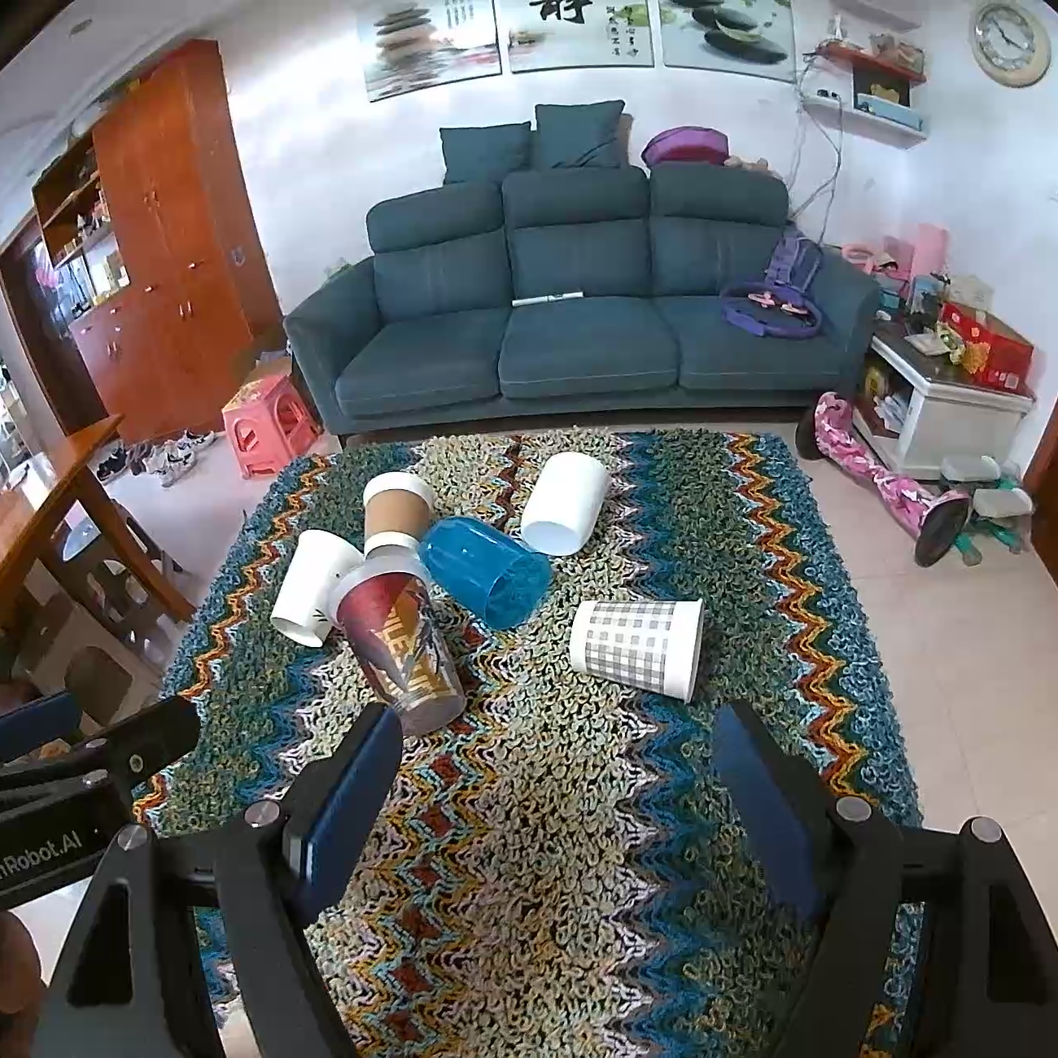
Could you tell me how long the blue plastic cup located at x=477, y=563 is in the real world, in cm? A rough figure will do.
Around 11cm
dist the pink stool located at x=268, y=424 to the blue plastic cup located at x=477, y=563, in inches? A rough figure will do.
Around 70in
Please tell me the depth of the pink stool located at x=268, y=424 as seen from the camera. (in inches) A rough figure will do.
Around 65in
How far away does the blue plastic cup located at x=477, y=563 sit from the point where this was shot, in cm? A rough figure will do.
Around 38cm
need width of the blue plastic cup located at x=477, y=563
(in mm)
Around 64mm
